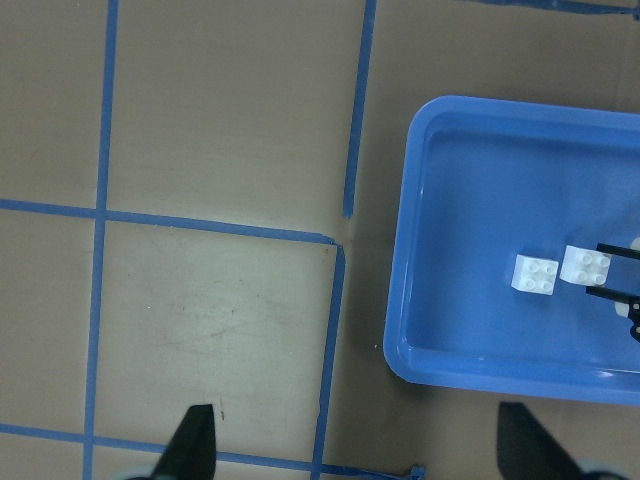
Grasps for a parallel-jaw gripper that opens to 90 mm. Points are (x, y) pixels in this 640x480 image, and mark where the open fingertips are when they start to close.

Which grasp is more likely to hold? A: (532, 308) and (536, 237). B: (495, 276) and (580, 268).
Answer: A

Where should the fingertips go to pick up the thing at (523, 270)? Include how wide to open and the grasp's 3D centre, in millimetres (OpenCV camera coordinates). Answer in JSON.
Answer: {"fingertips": [[519, 236], [541, 309]], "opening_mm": 76, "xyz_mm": [200, 33, 449]}

